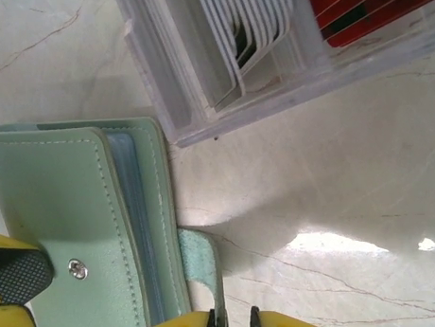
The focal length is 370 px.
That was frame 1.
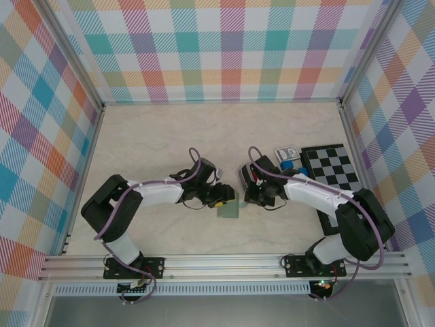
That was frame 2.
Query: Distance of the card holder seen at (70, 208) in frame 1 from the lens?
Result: It's 13.0 cm away.
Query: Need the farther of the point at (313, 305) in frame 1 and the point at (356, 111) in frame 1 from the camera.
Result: The point at (313, 305) in frame 1 is deeper.
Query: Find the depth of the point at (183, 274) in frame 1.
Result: I'd estimate 13.9 cm.
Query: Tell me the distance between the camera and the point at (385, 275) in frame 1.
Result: Close to 11.0 cm.
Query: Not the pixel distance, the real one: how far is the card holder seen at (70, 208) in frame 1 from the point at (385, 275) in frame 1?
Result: roughly 10.6 cm
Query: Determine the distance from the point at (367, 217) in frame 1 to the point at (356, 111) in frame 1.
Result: It's about 3.1 cm.
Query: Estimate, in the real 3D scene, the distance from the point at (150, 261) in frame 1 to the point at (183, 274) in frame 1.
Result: Somewhere around 1.5 cm.
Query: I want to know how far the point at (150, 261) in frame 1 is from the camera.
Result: 13.2 cm or so.
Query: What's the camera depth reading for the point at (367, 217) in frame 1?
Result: Looks like 10.8 cm.
